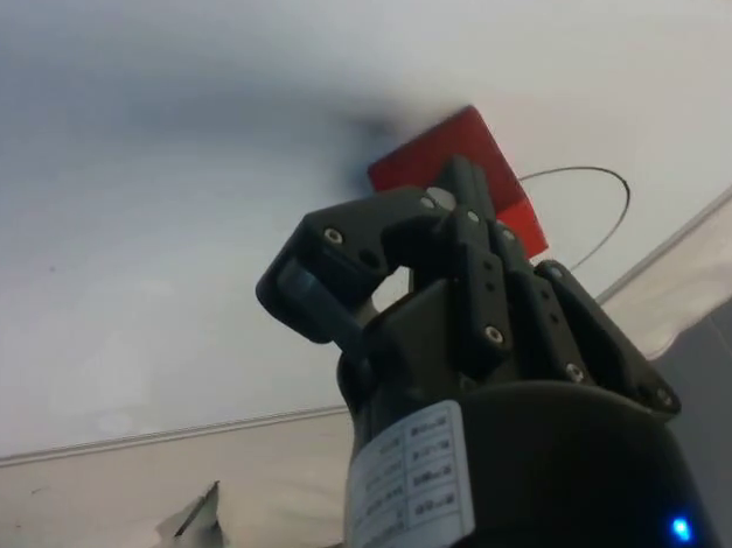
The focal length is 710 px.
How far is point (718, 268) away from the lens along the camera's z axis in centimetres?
56.6

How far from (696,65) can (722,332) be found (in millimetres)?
1106

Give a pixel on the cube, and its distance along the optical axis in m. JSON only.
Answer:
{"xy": [430, 153], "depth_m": 0.278}

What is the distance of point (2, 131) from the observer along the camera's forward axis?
21.4cm

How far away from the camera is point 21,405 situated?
14.44 inches

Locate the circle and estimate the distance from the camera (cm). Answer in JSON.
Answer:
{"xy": [605, 216], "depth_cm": 40.3}

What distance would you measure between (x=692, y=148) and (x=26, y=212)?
12.29 inches

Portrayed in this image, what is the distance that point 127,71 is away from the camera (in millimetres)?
211

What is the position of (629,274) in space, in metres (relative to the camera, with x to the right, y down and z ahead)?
(0.183, 0.000, 0.496)

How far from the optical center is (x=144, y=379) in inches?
15.27

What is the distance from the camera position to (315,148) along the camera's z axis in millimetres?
268

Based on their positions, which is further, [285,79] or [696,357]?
[696,357]

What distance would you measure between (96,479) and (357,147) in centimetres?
37.0

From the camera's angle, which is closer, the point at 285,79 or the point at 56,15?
the point at 56,15

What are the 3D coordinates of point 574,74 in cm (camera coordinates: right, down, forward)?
(8.2, -7.8, 28.1)

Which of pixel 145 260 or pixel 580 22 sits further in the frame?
pixel 145 260

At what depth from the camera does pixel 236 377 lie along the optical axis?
16.84 inches

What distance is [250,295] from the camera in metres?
0.346

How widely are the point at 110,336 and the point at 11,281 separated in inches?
2.66
